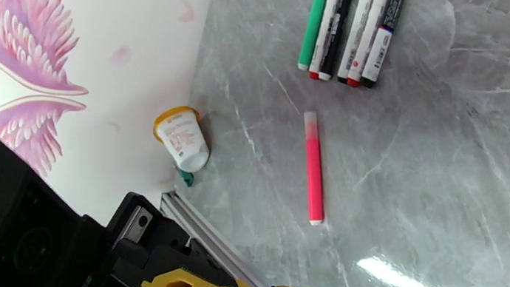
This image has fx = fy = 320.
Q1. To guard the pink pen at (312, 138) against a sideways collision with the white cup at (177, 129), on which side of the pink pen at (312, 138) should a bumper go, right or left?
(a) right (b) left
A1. (b)

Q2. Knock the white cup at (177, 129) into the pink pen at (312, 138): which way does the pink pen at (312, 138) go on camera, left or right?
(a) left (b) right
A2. (b)

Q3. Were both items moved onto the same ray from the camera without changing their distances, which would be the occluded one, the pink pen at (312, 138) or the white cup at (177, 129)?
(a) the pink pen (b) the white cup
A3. (b)

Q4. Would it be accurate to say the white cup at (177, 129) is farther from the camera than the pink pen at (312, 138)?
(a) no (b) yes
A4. (b)

